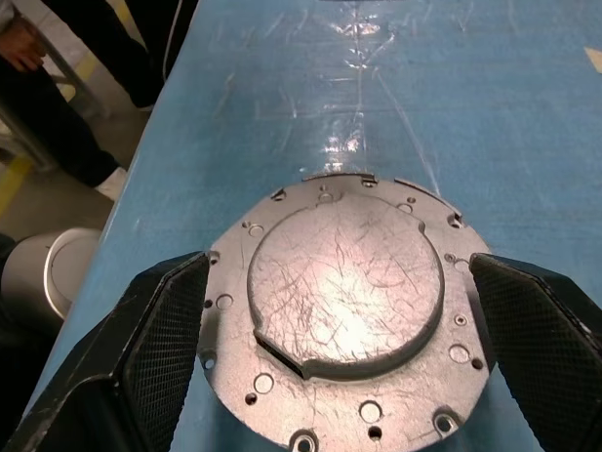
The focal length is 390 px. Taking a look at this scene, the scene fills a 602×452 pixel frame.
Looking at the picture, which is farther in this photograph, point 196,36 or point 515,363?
point 196,36

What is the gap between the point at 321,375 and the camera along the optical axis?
91 mm

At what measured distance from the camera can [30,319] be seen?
0.265 m

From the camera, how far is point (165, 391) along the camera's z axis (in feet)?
0.235

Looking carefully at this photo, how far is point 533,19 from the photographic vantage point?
259mm

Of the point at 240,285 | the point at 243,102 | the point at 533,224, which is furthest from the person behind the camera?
the point at 243,102

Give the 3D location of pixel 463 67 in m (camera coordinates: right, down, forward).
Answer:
(0.099, -0.096, 0.235)

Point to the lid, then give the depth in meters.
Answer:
(345, 286), 0.099 meters

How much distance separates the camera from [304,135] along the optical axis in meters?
0.212

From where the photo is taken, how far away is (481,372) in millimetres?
89

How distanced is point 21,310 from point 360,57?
287 millimetres

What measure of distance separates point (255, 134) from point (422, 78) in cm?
10.7

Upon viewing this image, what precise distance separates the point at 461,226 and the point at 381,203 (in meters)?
0.026

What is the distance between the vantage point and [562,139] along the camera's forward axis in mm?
193

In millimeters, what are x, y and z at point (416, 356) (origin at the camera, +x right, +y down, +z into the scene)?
(27, 31, 90)

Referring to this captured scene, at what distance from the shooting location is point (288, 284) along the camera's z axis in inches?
3.98

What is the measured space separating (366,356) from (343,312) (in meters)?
0.012

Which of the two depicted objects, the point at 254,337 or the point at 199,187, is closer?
the point at 254,337
